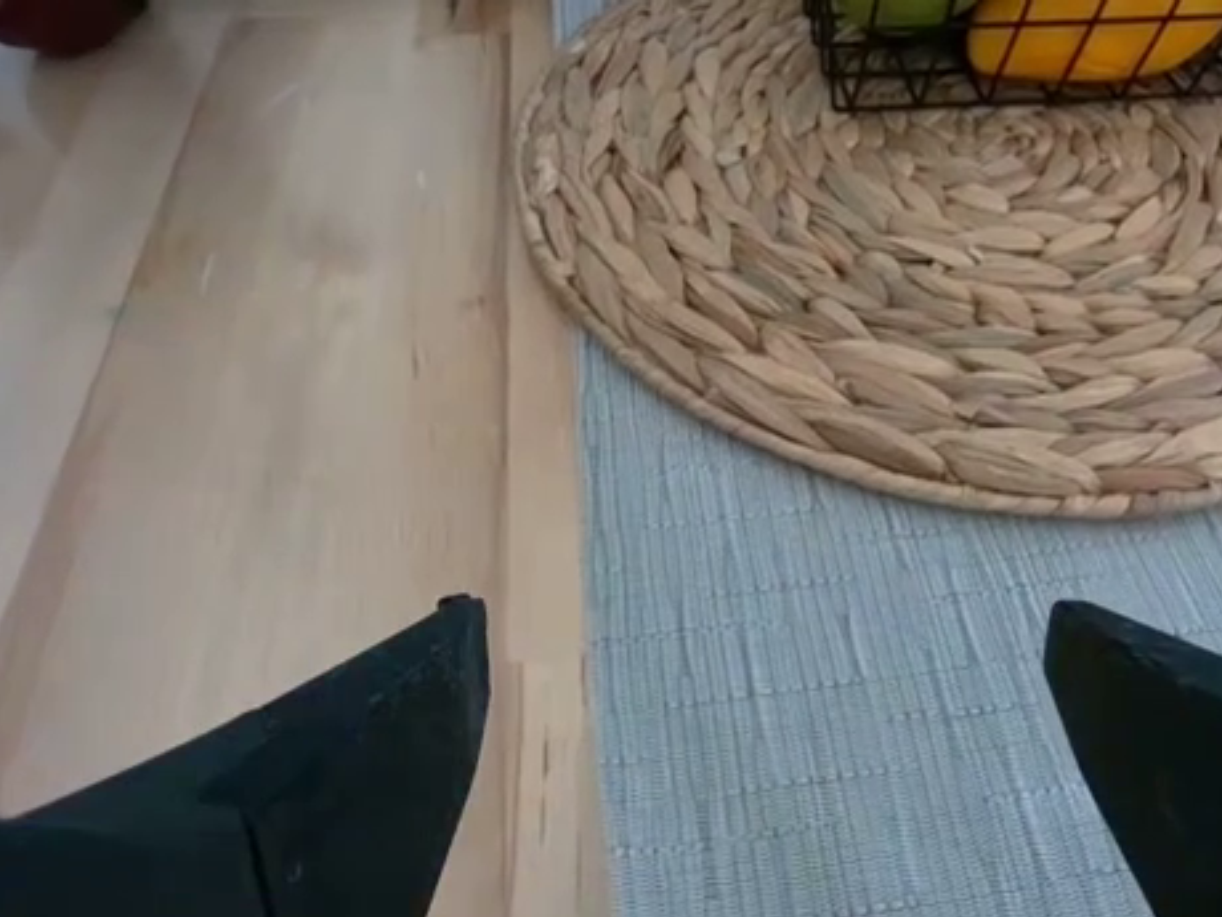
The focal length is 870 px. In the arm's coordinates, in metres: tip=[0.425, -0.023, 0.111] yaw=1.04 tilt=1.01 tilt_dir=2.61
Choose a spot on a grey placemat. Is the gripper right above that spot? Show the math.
Grey placemat: at (851, 812)
Where the gripper would land: (744, 866)
Offset right in the picture ≈ 0.026 m
Offset up in the picture ≈ 0.013 m
Picture right, in the arm's axes = (cos(yaw), sin(yaw)) = (cos(1.04), sin(1.04)) = (0.506, 0.862)
Picture up, in the arm's axes = (-sin(yaw), cos(yaw)) = (-0.862, 0.506)
Move = offset right × picture right + offset up × picture up = 0.026 × (0.506, 0.862) + 0.013 × (-0.862, 0.506) = (0.002, 0.029) m
Target = tip + move = (0.425, -0.023) + (0.002, 0.029) = (0.427, 0.006) m
Distance to move = √(0.002² + 0.029²) = 0.029 m
Lined up (within 0.02 m)? 0.029 ≥ 0.02, so no
